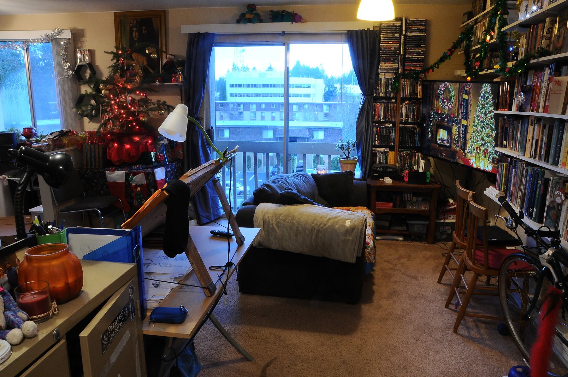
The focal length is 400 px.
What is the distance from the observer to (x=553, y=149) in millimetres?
2332

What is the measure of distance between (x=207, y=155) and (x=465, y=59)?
119 inches

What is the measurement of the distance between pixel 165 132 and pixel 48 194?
2296 millimetres

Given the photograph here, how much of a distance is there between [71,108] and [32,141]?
62 cm

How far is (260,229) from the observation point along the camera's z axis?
8.20 feet

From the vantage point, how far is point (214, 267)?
1.92 metres

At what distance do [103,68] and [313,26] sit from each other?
2.62m

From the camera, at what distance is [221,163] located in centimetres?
209

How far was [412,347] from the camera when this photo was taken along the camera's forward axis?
246 centimetres

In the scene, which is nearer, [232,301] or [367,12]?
[367,12]

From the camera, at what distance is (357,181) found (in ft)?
13.8

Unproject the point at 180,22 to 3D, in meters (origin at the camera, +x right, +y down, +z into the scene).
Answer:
(-1.20, -1.91, 4.65)

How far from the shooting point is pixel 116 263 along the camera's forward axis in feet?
4.54

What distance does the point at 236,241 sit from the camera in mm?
2217

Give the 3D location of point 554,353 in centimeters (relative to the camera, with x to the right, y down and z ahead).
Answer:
(148, 90, 220)

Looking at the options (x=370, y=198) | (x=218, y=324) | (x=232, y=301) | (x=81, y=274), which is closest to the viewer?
(x=81, y=274)

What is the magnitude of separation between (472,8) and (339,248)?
2.99m

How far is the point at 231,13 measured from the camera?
4547 millimetres

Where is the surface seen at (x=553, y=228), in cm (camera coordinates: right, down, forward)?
(155, 23, 232)

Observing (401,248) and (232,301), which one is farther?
(401,248)

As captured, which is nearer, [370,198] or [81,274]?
[81,274]

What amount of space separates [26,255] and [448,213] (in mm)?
3918

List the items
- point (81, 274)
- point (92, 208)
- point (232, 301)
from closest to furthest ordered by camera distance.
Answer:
1. point (81, 274)
2. point (232, 301)
3. point (92, 208)
